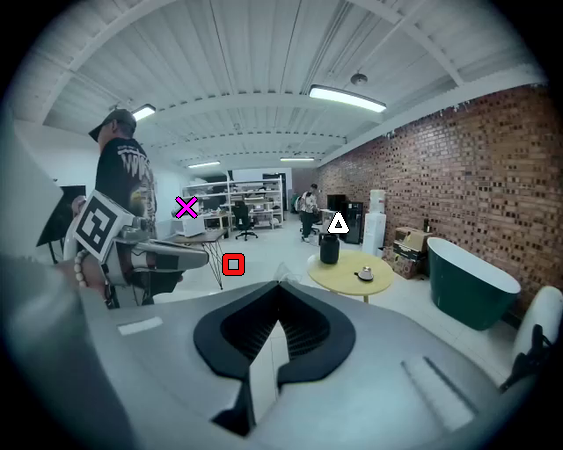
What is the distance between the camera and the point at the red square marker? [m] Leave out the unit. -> 2.34
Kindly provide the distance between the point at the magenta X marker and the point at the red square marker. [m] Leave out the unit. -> 2.05
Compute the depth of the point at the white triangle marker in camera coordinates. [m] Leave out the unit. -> 3.62
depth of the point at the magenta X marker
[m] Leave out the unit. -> 2.98
